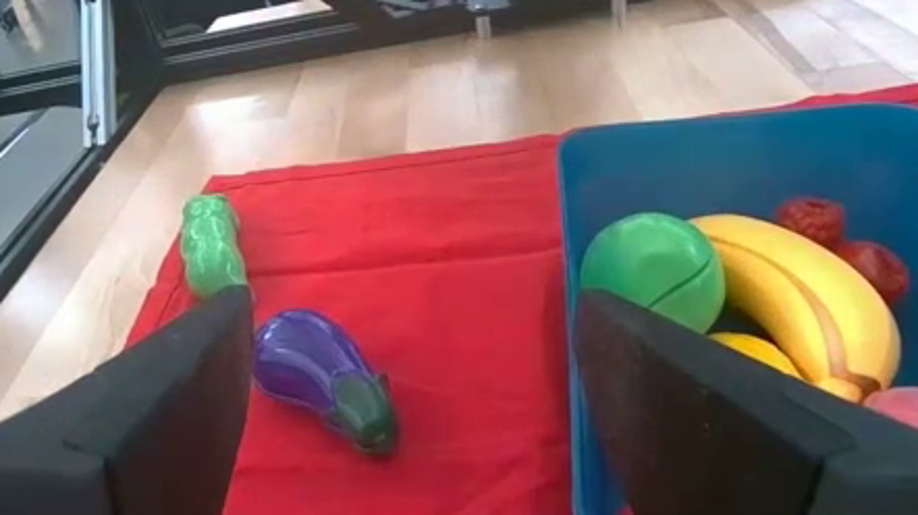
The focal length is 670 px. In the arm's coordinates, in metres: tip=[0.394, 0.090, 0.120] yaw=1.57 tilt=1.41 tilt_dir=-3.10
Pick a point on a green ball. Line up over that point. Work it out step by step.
Green ball: pixel (651, 270)
Going straight down, the gripper lands: below the picture
Error right in the picture ≈ 0.073 m
Error up in the picture ≈ 0.103 m
Picture right, in the arm's axes = (cos(yaw), sin(yaw)) = (cos(1.57), sin(1.57)) = (0.001, 1.000)
Picture up, in the arm's axes = (-sin(yaw), cos(yaw)) = (-1.000, 0.001)
Move = error right · picture right + error up · picture up = 0.073 · (0.001, 1.000) + 0.103 · (-1.000, 0.001) = (-0.103, 0.073) m
Goal = tip + move = (0.394, 0.090) + (-0.103, 0.073) = (0.291, 0.163) m
Distance to move = √((-0.103)² + 0.073²) = 0.126 m
Already lined up (within 0.02 m)? 0.126 ≥ 0.02, so no
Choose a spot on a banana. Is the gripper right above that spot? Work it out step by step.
Banana: pixel (798, 287)
Going straight down, the gripper lands: below the picture
Error right in the picture ≈ 0.119 m
Error up in the picture ≈ 0.097 m
Picture right, in the arm's axes = (cos(yaw), sin(yaw)) = (cos(1.57), sin(1.57)) = (0.001, 1.000)
Picture up, in the arm's axes = (-sin(yaw), cos(yaw)) = (-1.000, 0.001)
Move = error right · picture right + error up · picture up = 0.119 · (0.001, 1.000) + 0.097 · (-1.000, 0.001) = (-0.097, 0.119) m
Goal = tip + move = (0.394, 0.090) + (-0.097, 0.119) = (0.297, 0.209) m
Distance to move = √((-0.097)² + 0.119²) = 0.154 m
Lined up (within 0.02 m)? 0.154 ≥ 0.02, so no
